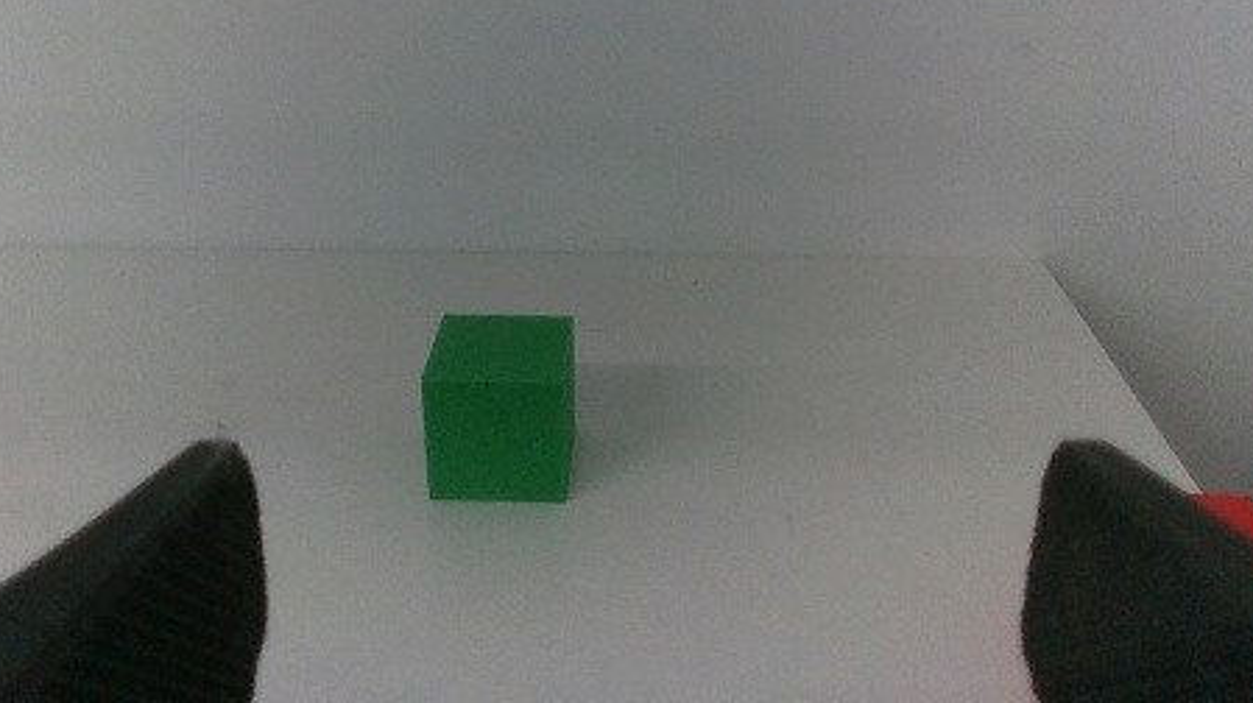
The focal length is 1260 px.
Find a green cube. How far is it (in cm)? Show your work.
Location: (498, 383)
Endpoints: (498, 316), (498, 500)
Apparent size = 500 - 316 = 184 px
Physical size ~ 7.0 cm
Depth = focal length * physical size / apparent size = 1260 * 7.0 / 184 = 47.9 cm
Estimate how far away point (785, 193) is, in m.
0.656
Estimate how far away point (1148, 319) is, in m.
0.679
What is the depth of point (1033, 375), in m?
0.553
